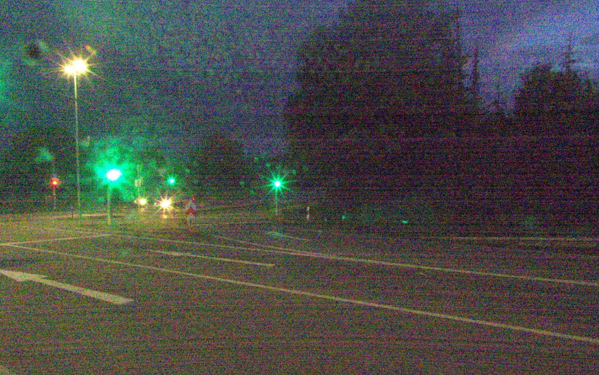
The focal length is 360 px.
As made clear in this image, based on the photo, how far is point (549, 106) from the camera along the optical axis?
17.4 meters

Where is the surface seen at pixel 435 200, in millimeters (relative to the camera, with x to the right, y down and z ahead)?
(7221, 664, 18906)

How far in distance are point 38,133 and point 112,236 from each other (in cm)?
4790

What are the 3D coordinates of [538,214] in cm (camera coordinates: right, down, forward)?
(1071, 116, 1587)

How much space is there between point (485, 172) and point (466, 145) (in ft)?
5.71

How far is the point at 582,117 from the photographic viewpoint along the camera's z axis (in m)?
15.1

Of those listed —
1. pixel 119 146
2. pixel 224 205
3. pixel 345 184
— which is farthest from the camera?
pixel 119 146

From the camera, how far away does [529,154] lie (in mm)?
15683

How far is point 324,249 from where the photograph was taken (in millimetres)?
10936

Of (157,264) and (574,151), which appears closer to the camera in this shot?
(157,264)

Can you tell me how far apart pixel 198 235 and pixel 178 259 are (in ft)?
16.5

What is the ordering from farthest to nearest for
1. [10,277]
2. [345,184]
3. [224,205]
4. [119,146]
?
1. [119,146]
2. [224,205]
3. [345,184]
4. [10,277]

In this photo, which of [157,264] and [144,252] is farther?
[144,252]

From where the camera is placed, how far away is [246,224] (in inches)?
816

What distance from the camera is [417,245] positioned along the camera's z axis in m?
12.1

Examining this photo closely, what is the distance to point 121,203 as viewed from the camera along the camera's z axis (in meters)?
43.5

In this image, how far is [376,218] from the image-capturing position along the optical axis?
66.8ft

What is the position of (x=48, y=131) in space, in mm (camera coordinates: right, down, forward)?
(-35645, -7605, 52219)

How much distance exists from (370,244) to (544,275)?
563 centimetres

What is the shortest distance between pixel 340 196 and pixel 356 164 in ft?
7.43

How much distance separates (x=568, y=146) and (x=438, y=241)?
24.6 ft

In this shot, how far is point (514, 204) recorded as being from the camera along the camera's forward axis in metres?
15.8

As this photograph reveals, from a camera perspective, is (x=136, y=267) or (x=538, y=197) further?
(x=538, y=197)
